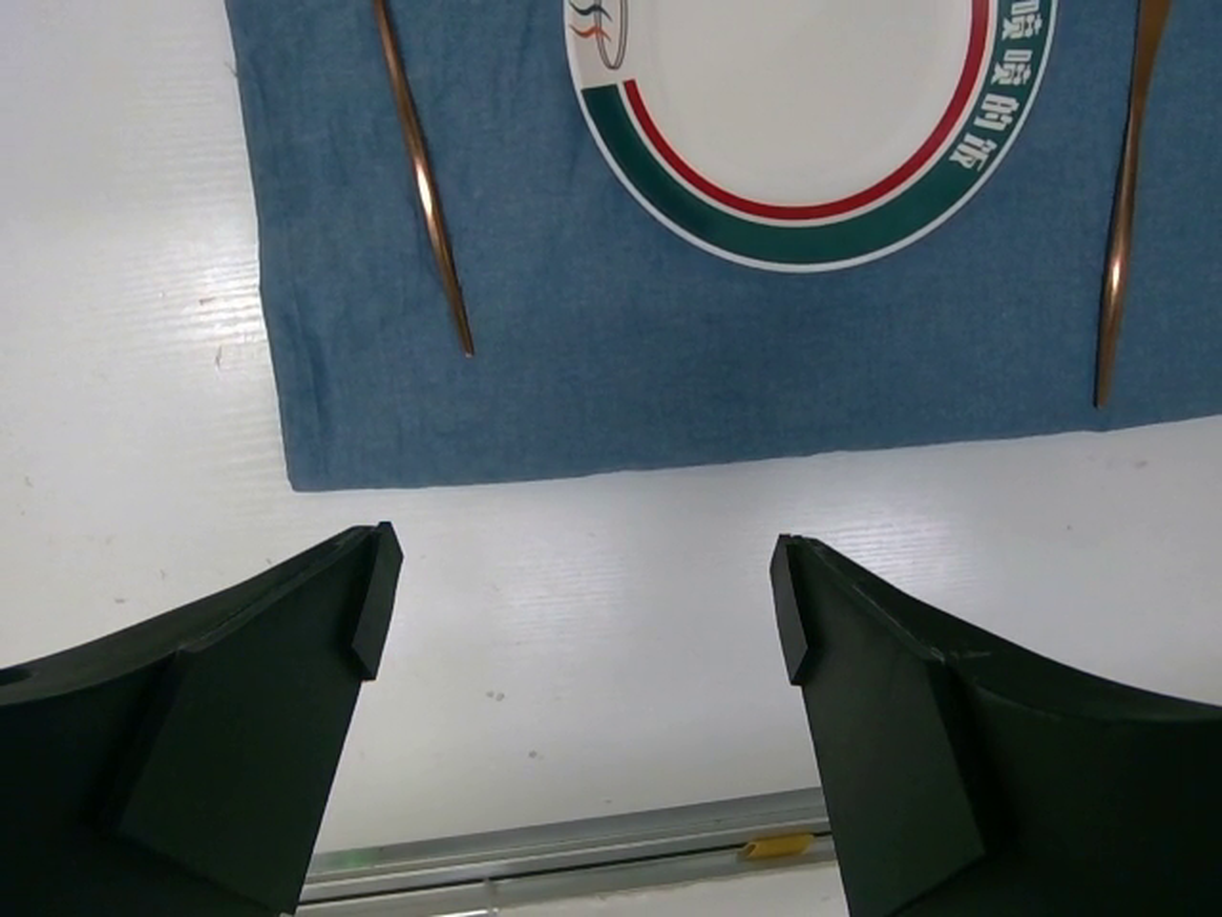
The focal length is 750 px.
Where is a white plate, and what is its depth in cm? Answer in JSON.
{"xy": [802, 115], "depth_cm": 32.2}
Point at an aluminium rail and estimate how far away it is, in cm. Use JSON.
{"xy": [573, 841], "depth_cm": 41.7}
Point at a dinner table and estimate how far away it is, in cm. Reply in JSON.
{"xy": [611, 574], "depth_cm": 37.8}
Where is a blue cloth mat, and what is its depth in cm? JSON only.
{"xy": [669, 363], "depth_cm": 34.8}
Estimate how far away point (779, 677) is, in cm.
39.9
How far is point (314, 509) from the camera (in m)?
0.36
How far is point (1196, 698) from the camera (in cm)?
41.8
